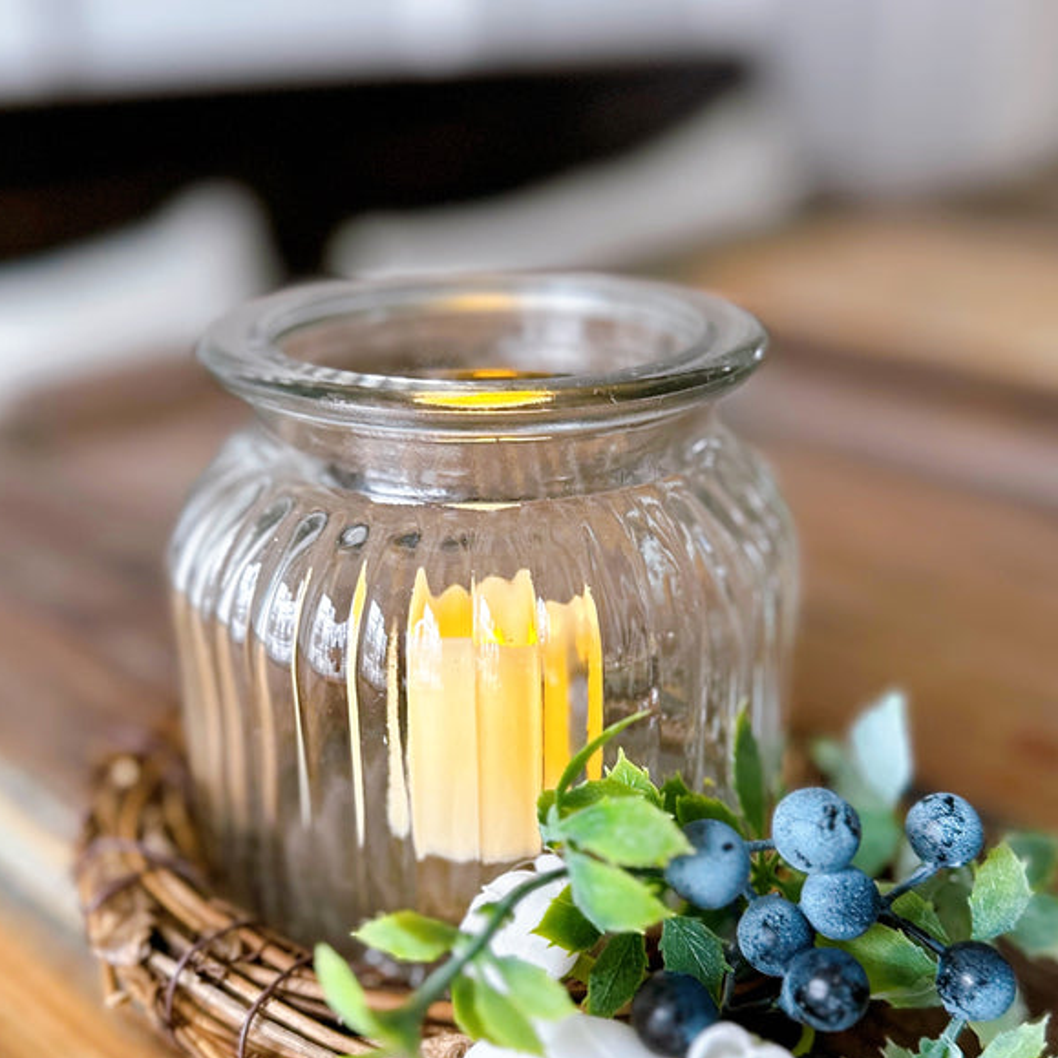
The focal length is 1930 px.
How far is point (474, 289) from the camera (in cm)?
36.3
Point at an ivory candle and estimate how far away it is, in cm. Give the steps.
Position in the image: (492, 709)
Edges: (459, 859), (525, 571)
Size in pixels = √((525 - 459)² + (859 - 571)²) = 295 px
Actual size ≈ 4.6 cm
Depth = focal length × actual size / size in pixels = 1930 × 4.6 / 295 = 30.1 cm
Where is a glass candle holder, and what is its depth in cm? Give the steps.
Position in the image: (465, 578)
Edges: (218, 868), (700, 298)
Size in pixels = √((700 - 218)² + (868 - 298)²) = 746 px
Actual size ≈ 11.9 cm
Depth = focal length × actual size / size in pixels = 1930 × 11.9 / 746 = 30.8 cm
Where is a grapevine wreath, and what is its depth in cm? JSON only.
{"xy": [618, 993], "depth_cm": 26.9}
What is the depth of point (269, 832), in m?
0.330
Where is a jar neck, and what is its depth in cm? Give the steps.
Position in the image: (494, 457)
Edges: (275, 439), (709, 435)
Size in pixels = √((709 - 275)² + (439 - 435)²) = 434 px
Actual size ≈ 6.8 cm
Depth = focal length × actual size / size in pixels = 1930 × 6.8 / 434 = 30.2 cm
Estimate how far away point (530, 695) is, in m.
0.299
